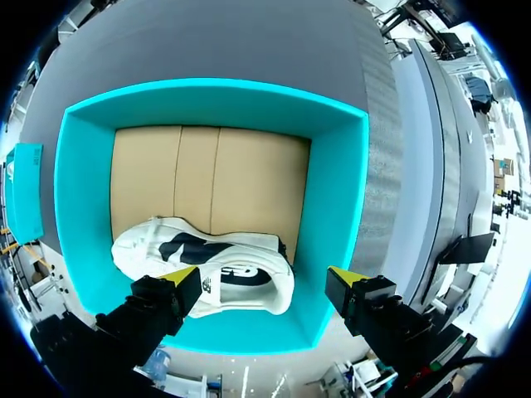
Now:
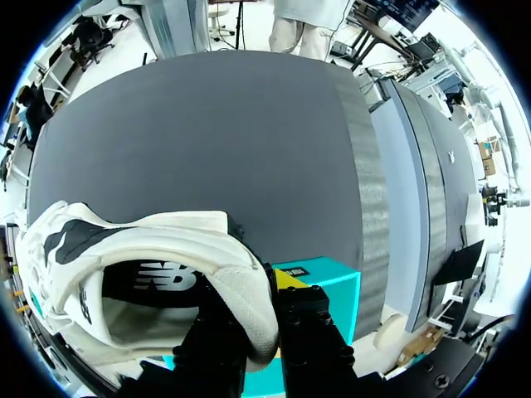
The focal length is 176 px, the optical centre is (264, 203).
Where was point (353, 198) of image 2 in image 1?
[358, 89]
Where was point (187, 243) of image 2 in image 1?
moved
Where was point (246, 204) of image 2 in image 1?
[222, 58]
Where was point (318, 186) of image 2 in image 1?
[313, 60]
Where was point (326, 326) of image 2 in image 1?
on the gripper
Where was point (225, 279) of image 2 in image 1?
moved
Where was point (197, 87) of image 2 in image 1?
out of view
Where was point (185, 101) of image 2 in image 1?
out of view
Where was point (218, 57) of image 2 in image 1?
out of view
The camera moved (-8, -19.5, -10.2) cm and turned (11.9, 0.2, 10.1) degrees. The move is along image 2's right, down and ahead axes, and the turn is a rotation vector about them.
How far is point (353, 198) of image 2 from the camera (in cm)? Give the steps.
In image 1: (358, 89)
Lens distortion: too large to triangulate
Depth ≈ 41.7 cm
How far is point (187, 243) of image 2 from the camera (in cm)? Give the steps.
In image 1: it moved, so can't triangulate
Depth ≈ 7.2 cm
